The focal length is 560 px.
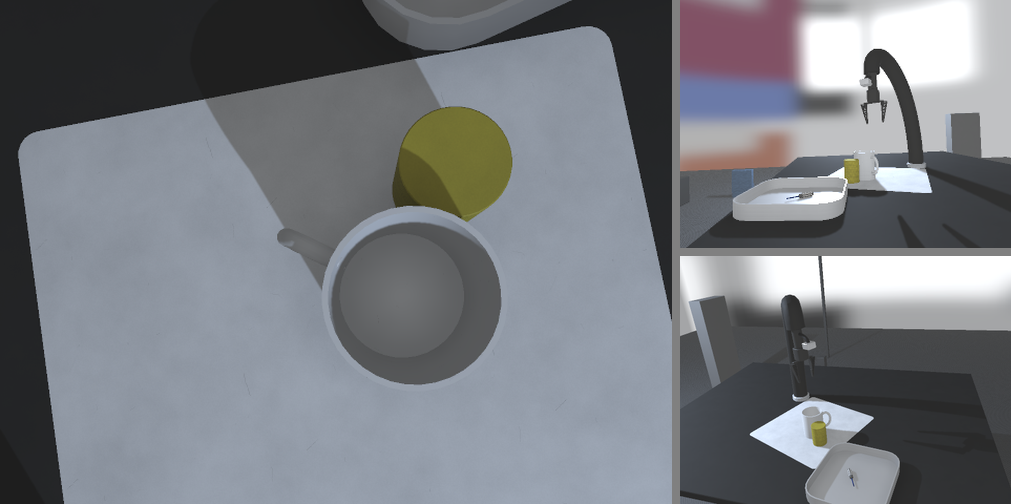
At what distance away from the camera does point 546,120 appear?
37.5cm

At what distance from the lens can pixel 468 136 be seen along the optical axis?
0.293 meters

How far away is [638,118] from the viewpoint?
1.221 ft

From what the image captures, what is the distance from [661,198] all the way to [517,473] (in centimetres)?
20.2

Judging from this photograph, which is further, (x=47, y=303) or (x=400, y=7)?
(x=47, y=303)

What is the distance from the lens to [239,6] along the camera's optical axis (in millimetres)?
394

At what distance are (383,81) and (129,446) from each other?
0.300m

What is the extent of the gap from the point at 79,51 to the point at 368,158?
0.716 feet

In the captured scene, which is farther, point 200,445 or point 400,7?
point 200,445

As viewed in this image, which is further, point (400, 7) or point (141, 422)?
point (141, 422)

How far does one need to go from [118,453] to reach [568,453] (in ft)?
0.968

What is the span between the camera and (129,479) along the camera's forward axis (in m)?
0.376

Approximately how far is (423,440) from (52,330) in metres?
0.261

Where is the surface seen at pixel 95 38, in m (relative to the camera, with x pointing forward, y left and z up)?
(0.398, 0.170, 0.151)

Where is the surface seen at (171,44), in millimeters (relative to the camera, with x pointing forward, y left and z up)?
(395, 115, 145)

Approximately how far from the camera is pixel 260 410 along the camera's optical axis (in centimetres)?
37.4

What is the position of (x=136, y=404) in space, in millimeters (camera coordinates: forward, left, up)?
(379, 134, -102)

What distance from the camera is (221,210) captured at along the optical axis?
0.384 meters

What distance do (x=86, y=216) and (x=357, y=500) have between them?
0.265 m

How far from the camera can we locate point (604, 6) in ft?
1.241

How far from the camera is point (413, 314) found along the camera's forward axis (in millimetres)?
368
